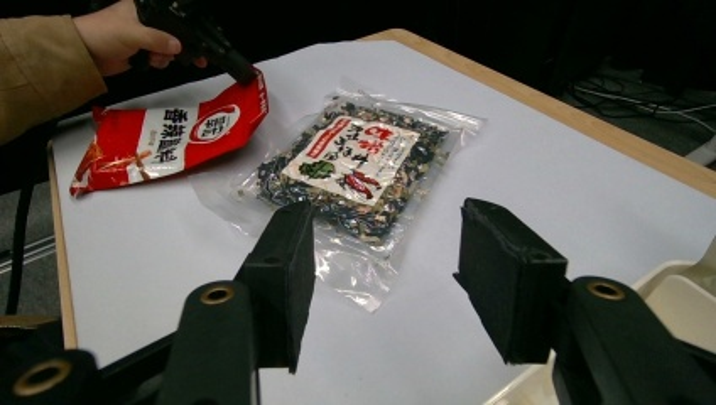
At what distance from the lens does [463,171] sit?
372 mm

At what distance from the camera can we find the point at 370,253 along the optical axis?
289mm

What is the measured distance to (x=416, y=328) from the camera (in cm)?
25.8

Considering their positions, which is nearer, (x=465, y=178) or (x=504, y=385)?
(x=504, y=385)

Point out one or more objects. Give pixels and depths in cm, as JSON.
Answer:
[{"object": "white tray", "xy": [676, 287], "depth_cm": 20.7}, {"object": "red snack packet", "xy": [168, 134], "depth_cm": 42.5}]

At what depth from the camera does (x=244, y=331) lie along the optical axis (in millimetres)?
58

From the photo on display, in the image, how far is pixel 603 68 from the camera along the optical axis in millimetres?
1888

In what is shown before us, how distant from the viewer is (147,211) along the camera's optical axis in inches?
13.81

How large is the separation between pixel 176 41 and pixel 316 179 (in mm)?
224

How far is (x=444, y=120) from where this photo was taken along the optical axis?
411mm

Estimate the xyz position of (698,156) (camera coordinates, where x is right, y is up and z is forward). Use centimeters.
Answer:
(124.8, 17.1, 133.7)

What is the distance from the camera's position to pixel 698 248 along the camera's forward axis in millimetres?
294

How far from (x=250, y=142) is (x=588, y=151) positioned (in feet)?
1.21

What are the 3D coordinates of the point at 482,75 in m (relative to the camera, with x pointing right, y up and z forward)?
(0.185, 0.189, 0.543)

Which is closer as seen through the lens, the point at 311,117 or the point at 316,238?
the point at 316,238

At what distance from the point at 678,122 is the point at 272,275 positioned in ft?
6.72

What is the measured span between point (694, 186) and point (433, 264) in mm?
296

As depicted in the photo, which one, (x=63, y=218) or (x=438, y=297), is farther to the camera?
(x=63, y=218)
